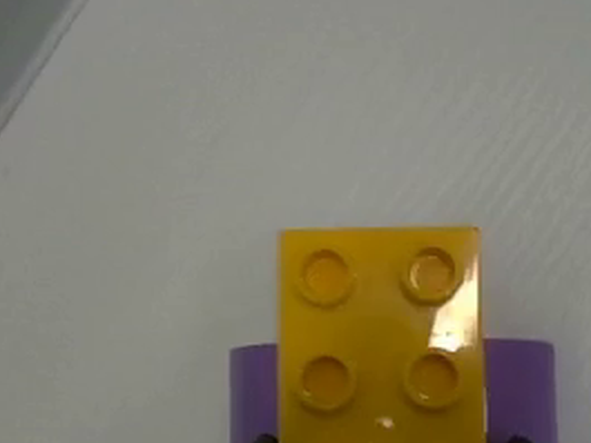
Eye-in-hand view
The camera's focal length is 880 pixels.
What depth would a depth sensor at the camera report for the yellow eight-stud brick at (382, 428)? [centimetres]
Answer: Roughly 12.6 cm.
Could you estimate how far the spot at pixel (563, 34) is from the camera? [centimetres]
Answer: About 17.4 cm.
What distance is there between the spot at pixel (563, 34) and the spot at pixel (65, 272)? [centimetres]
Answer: About 11.3 cm apart.
